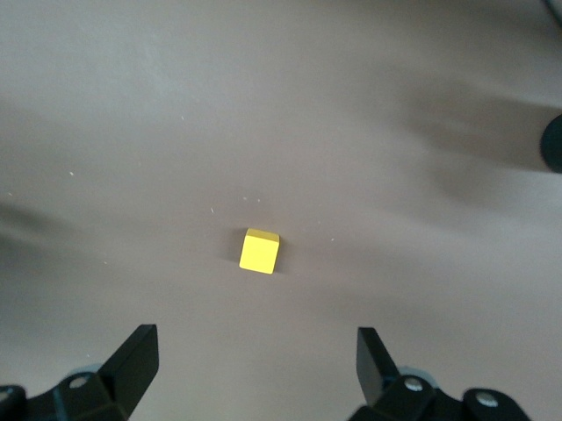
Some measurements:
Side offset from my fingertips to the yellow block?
Lining my fingers up with the yellow block takes a sideways move of 1.9 cm to the left.

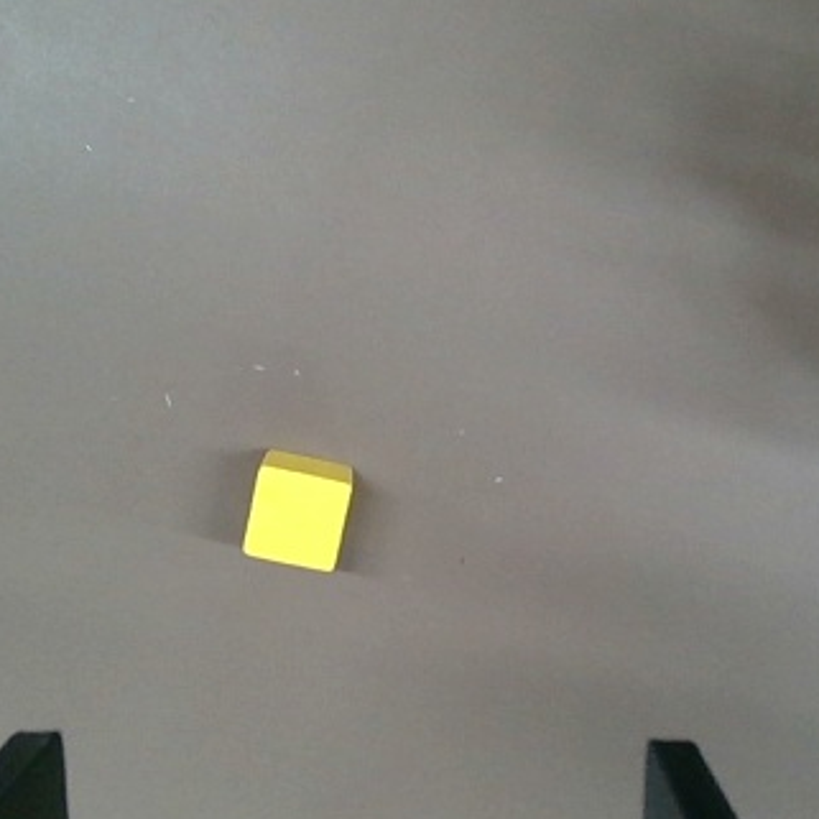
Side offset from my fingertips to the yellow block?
Lining my fingers up with the yellow block takes a sideways move of 5.3 cm to the left.

